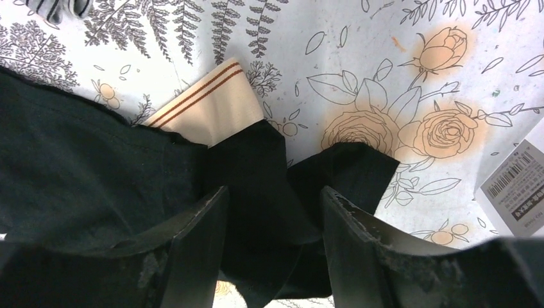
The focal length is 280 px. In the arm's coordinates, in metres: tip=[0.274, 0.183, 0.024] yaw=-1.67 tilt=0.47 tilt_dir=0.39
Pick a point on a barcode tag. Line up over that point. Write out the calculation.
Barcode tag: at (516, 186)
Going straight down, the gripper lands at: (273, 191)
Offset right in the picture ≈ 0.109 m
Offset up in the picture ≈ 0.018 m
Picture right, in the arm's axes = (cos(yaw), sin(yaw)) = (cos(-1.67), sin(-1.67)) = (-0.099, -0.995)
Picture up, in the arm's axes = (-sin(yaw), cos(yaw)) = (0.995, -0.099)
Move = offset right × picture right + offset up × picture up = 0.109 × (-0.099, -0.995) + 0.018 × (0.995, -0.099) = (0.007, -0.110) m
New position = tip + move = (0.274, 0.183) + (0.007, -0.110) = (0.281, 0.073) m
Distance to move = √(0.007² + (-0.110)²) = 0.110 m
Lined up before moving (within 0.02 m)? 0.110 ≥ 0.02, so no
